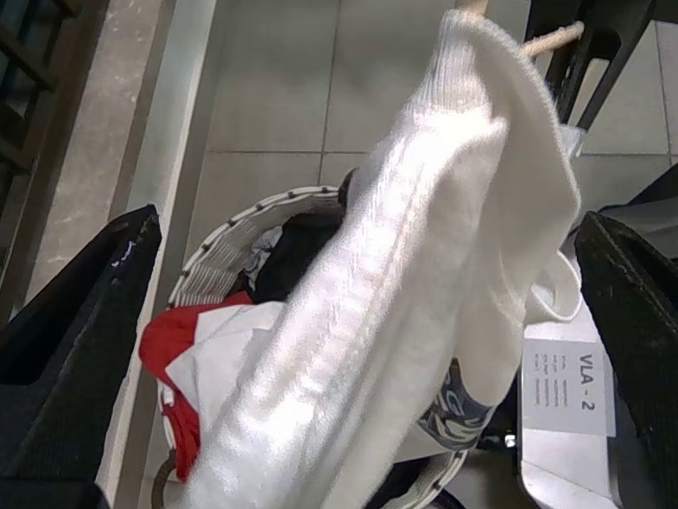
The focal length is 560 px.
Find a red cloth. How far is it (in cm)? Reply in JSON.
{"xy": [170, 330], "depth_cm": 58.2}
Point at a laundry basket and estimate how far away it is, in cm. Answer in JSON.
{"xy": [209, 274], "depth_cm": 68.1}
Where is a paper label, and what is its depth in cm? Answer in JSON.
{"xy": [566, 367], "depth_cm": 62.1}
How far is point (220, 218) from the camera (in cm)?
104.5
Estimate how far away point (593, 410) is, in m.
0.604
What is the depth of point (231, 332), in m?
0.551
